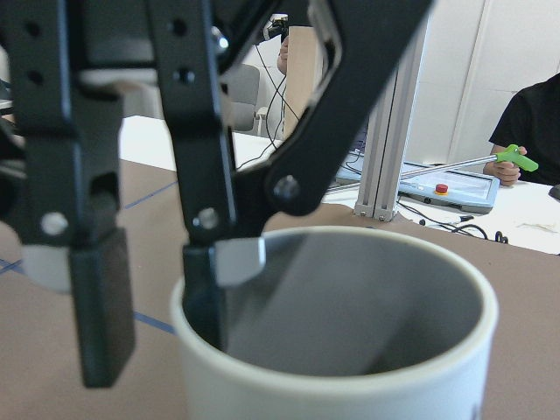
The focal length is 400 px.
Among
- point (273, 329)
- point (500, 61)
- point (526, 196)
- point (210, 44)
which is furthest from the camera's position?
point (500, 61)

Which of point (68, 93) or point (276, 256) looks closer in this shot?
point (68, 93)

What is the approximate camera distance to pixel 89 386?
4.31 inches

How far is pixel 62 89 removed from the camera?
3.60 inches

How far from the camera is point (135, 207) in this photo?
2.317ft

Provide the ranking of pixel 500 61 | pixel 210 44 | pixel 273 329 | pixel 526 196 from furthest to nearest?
pixel 500 61, pixel 526 196, pixel 273 329, pixel 210 44

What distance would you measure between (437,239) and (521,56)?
1.964 metres

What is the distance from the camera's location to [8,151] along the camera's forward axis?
104mm

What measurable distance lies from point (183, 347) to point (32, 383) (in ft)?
1.180

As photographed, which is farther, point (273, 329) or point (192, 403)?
point (273, 329)

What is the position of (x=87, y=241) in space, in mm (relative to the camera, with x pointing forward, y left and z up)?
(102, 49, -8)

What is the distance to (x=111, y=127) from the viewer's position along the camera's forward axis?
11.0 centimetres

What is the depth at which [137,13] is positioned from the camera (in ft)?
0.302

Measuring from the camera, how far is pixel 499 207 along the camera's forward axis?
102.4 cm

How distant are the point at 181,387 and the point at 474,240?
512 mm

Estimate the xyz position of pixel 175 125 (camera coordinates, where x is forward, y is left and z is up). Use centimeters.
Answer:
(9.5, 2.5, 1.9)

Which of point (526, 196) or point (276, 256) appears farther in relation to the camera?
point (526, 196)

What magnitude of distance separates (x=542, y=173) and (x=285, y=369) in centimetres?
154.3

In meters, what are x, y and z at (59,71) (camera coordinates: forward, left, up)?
(0.091, 0.050, 0.031)

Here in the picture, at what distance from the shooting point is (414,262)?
139 mm

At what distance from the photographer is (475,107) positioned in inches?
89.64

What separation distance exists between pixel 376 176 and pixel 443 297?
0.548 meters

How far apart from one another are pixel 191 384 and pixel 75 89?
3.01 inches
